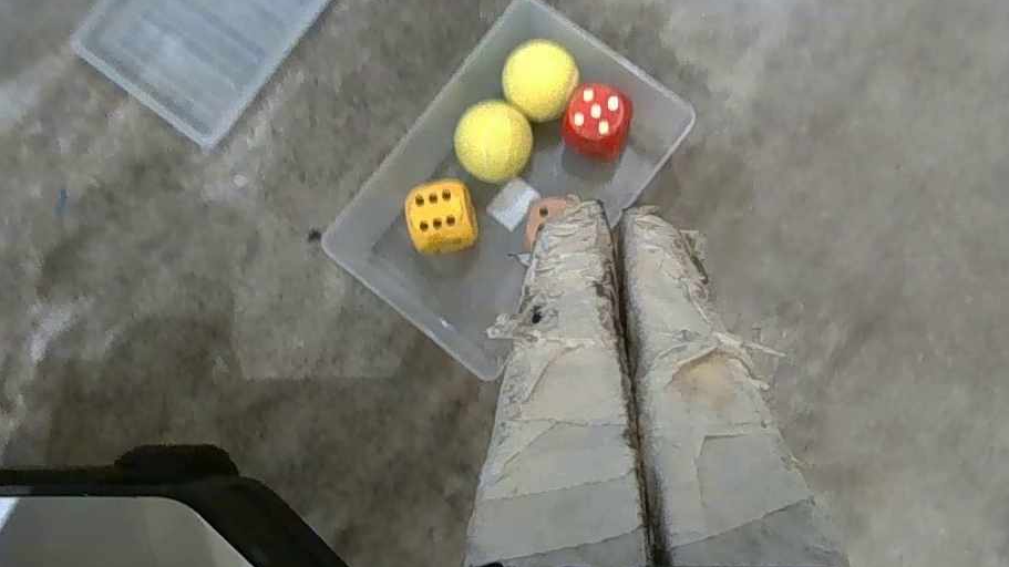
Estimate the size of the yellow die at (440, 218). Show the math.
True size ≈ 5.9 cm
Endpoints: (432, 182), (448, 252)
Size in the image = √((448 - 432)² + (252 - 182)²) = 72 px
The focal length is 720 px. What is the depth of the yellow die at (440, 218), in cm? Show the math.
Distance = focal length × true size / size in the image = 720 × 5.9 / 72 = 59.0 cm
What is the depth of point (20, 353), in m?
0.647
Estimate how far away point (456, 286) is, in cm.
62.6
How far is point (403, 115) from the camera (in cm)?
65.4
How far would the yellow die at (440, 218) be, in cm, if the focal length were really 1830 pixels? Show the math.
Distance = focal length × true size / size in the image = 1830 × 5.9 / 72 = 150.0 cm
